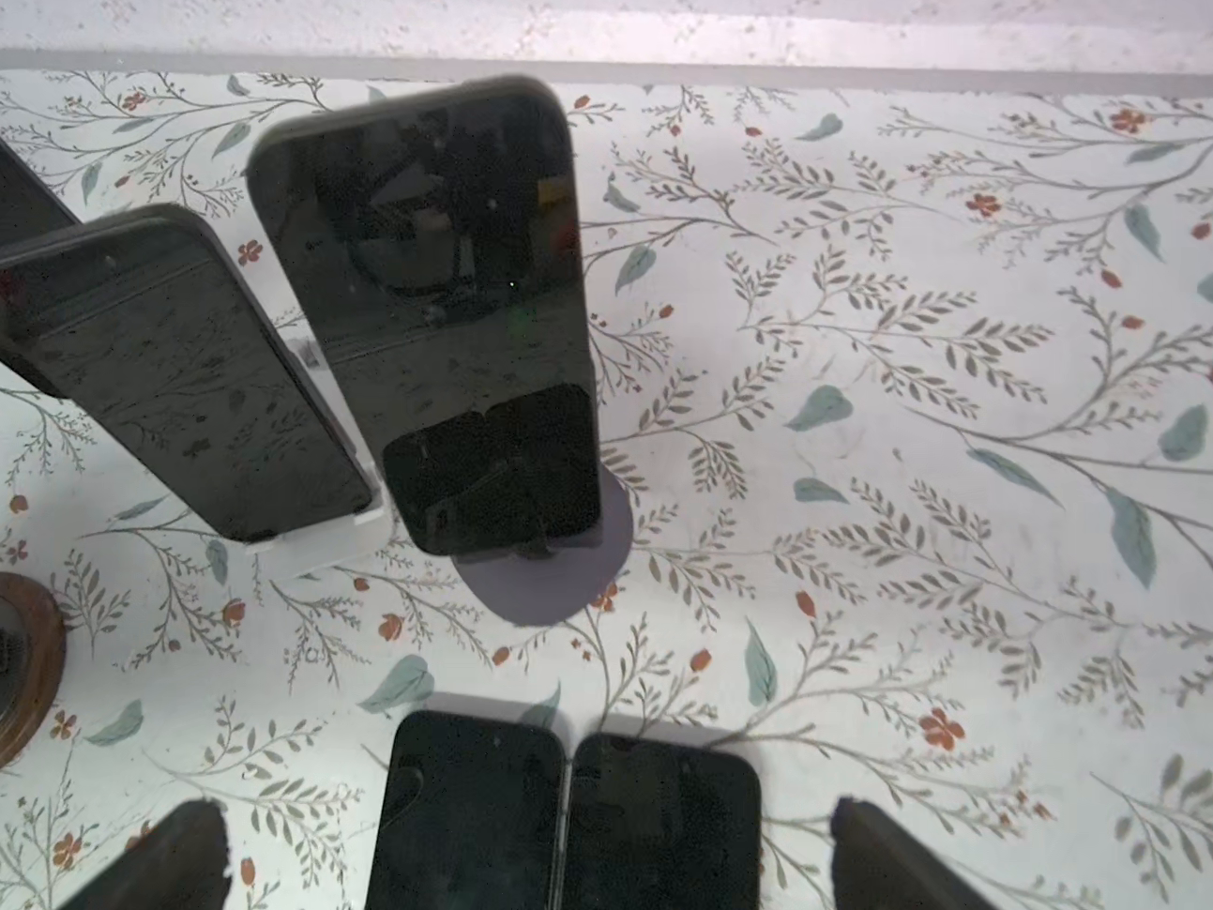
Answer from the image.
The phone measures 6.9 cm across.
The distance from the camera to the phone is 16.2 cm.
